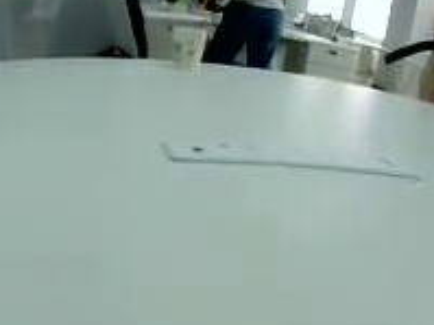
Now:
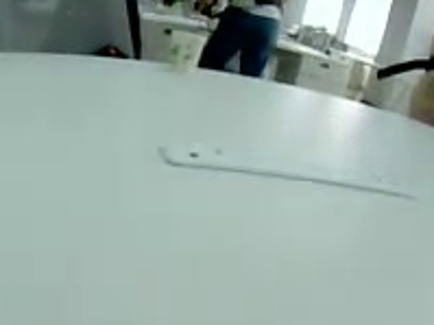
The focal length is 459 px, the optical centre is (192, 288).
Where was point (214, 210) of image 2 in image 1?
[222, 203]
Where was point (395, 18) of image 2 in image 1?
[399, 1]
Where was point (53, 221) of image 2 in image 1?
[59, 224]
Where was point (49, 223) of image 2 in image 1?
[55, 227]
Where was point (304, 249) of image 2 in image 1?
[314, 237]
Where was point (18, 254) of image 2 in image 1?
[24, 259]
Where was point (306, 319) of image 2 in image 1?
[317, 308]
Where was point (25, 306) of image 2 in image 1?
[31, 310]
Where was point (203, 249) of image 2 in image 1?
[211, 243]
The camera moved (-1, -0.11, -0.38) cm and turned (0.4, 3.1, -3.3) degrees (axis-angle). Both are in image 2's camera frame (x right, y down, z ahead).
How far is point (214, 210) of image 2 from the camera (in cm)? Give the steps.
In image 1: (222, 203)
Lens distortion: small
Without the rotation = (222, 203) rotated by (-0.4, -3.1, 3.3) degrees = (202, 208)
Disparity in x = 202 − 214 = -12 px
Pixels from centre = 202 − 192 = 10 px
Depth = (focal length × move right − pixels from centre × move ahead) / disparity = (459 × (-1) − 10 × (-0.38)) / (-12) = (-459 − (-3.8)) / (-12) = -455.2 / (-12) = 37.9 cm
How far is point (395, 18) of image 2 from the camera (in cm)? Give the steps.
In image 1: (399, 1)
Lens distortion: too large to triangulate
Estimated depth ≈ 483.2 cm
